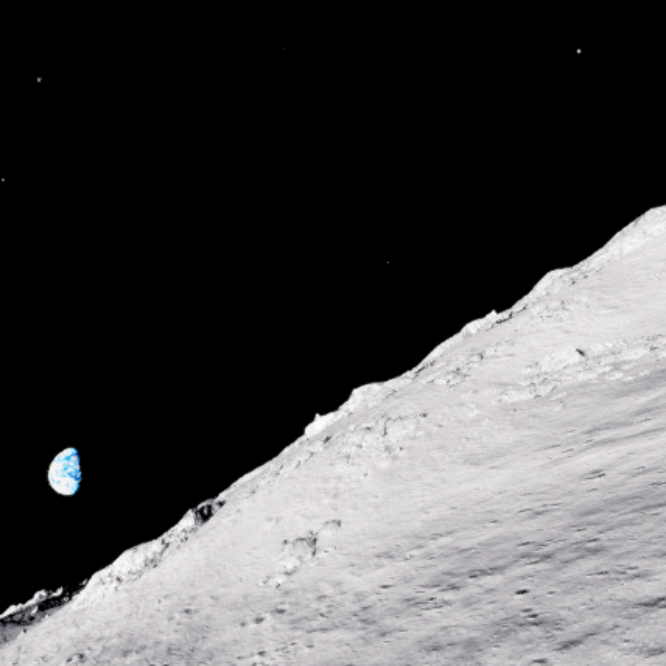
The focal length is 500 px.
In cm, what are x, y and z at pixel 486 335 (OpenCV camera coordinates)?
(1493, 54, 5021)

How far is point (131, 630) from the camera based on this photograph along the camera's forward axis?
91.9 ft

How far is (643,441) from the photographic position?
19092 millimetres

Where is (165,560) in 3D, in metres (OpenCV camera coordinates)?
(-14.25, 19.49, 40.30)

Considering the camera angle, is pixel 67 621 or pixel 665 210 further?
pixel 665 210

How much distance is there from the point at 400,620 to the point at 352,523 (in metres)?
12.5

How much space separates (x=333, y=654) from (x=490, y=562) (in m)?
5.66

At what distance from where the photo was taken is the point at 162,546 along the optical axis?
136 ft

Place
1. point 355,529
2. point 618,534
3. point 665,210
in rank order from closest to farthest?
point 618,534 → point 355,529 → point 665,210

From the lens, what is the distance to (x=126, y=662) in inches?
934

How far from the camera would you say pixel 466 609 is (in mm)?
13399

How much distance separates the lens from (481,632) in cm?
1183

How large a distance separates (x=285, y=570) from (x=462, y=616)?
47.5 feet

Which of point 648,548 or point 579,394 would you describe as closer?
point 648,548

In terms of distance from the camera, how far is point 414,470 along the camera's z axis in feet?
96.9

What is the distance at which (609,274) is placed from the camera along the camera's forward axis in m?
50.8

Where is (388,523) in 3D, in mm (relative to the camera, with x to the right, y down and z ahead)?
(2746, 9858, 25093)

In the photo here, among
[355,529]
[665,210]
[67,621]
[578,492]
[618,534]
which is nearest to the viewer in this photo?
[618,534]

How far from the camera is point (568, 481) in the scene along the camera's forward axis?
18925 mm

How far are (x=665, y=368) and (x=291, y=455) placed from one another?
33197 millimetres

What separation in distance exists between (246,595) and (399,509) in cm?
912

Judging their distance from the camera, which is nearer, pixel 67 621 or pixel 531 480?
pixel 531 480

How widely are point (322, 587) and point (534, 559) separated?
1065cm
